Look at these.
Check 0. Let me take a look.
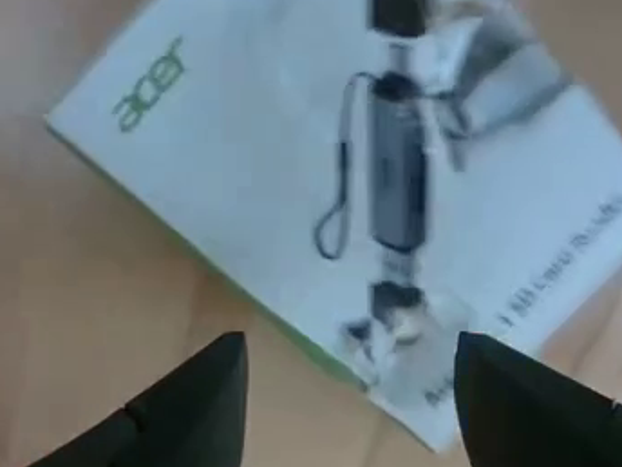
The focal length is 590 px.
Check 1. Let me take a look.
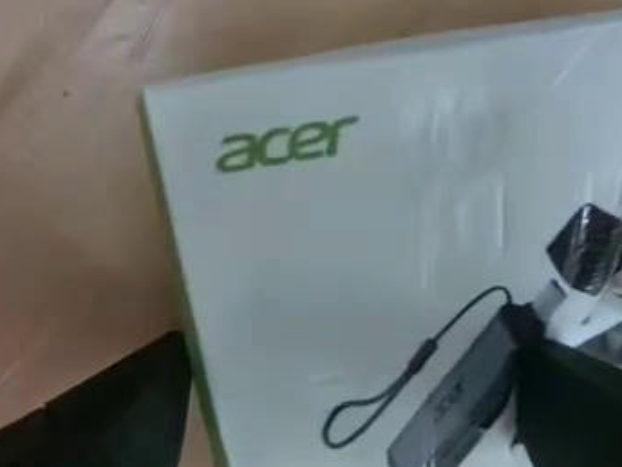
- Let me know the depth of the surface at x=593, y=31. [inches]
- ~3.1 in
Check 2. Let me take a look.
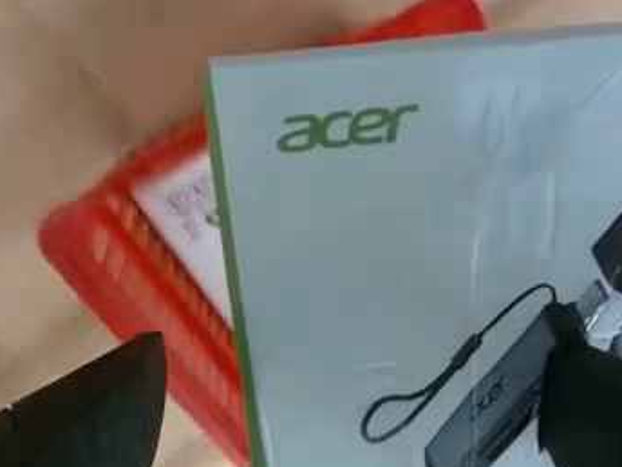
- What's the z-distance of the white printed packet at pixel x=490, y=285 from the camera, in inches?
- ~3.7 in
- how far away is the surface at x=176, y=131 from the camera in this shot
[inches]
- ~7.5 in
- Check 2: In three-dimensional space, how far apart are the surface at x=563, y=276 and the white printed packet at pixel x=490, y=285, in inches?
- ~0.5 in
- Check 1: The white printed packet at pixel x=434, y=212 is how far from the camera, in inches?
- ~3.3 in
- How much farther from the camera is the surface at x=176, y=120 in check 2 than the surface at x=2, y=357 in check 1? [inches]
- 3.7 in
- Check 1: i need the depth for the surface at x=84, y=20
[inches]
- ~3.4 in
